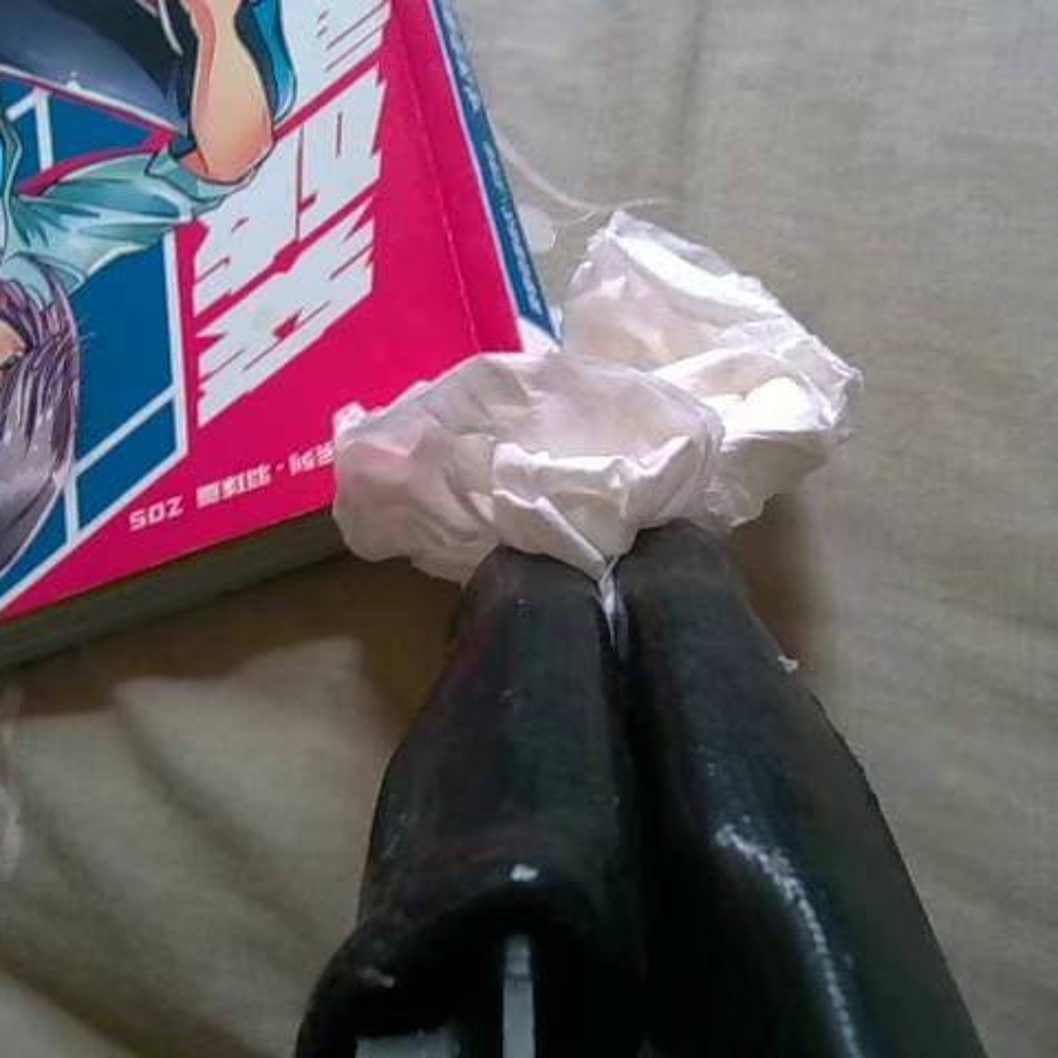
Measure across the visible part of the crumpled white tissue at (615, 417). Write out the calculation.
Actual size: about 6.1 cm
Edge pixels: (416, 567), (774, 298)
Size in pixels = sqrt((774 - 416)^2 + (567 - 298)^2) = 448 px
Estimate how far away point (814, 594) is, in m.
0.111
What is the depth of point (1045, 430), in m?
0.114
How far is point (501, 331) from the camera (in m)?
0.114
